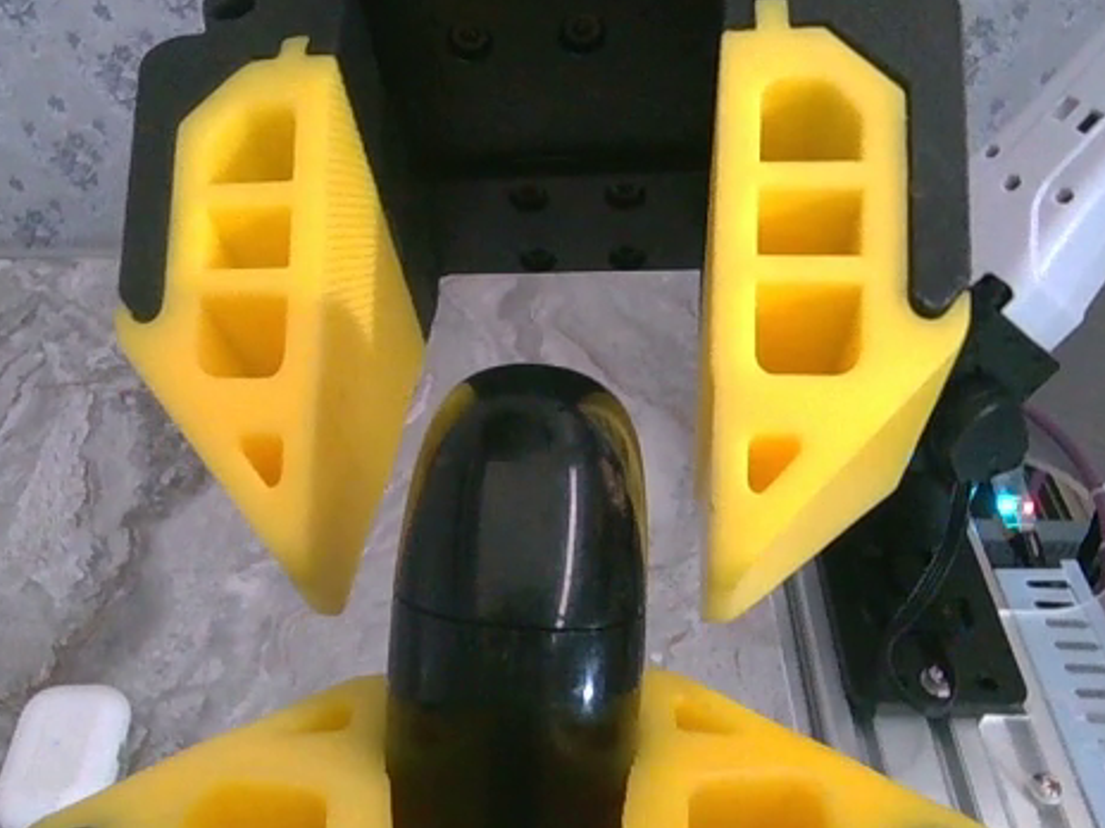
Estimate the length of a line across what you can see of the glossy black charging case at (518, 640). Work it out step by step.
Physical span ~ 1.9 cm
Edges: (392, 635), (644, 646)
Span in the image = sqrt((644 - 392)**2 + (646 - 635)**2) = 252 px
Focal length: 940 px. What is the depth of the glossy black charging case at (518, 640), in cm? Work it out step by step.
Distance from the camera = focal length * physical span / span in the image = 940 * 1.9 / 252 = 7.1 cm
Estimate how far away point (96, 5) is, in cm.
63.2
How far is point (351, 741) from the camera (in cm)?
7.5
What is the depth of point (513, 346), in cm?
56.7
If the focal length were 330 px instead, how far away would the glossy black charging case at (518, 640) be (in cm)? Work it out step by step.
Distance from the camera = focal length * physical span / span in the image = 330 * 1.9 / 252 = 2.5 cm
